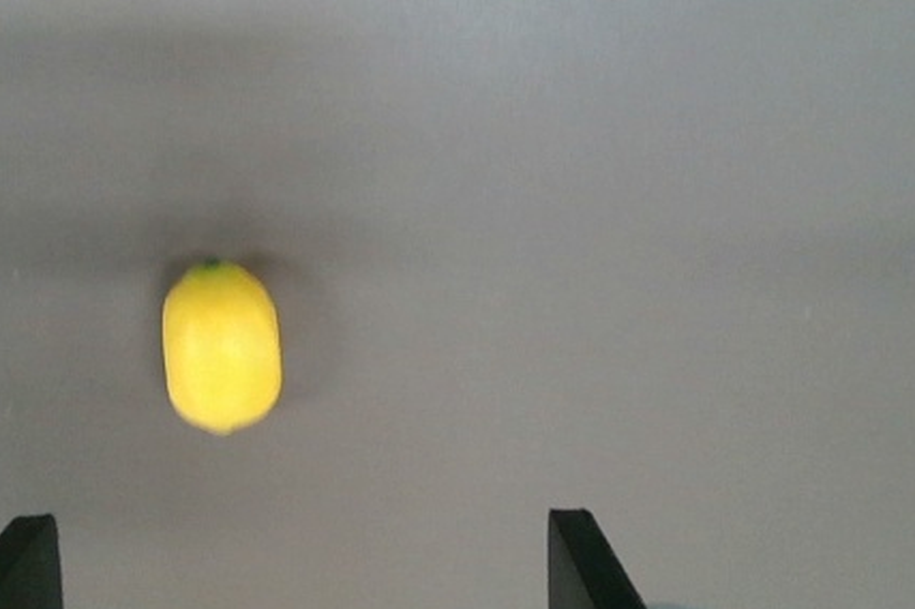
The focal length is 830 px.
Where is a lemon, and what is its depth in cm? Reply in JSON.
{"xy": [221, 350], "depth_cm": 40.7}
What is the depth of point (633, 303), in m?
0.465
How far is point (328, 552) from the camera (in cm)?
50.3
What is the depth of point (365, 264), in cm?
45.7
